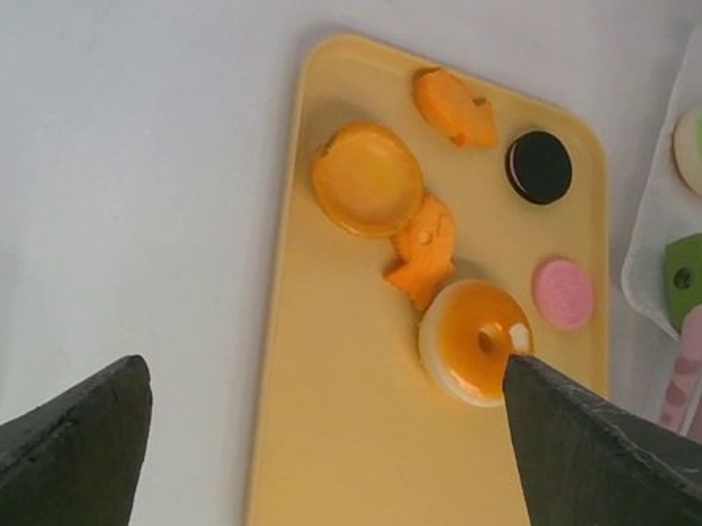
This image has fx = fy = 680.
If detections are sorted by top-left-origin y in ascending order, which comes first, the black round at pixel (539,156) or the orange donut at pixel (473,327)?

the black round

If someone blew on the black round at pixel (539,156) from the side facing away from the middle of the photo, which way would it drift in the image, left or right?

left

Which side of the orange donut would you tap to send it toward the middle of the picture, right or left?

right

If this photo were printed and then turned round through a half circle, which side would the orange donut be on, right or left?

left

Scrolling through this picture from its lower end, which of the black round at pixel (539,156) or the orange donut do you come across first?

the orange donut

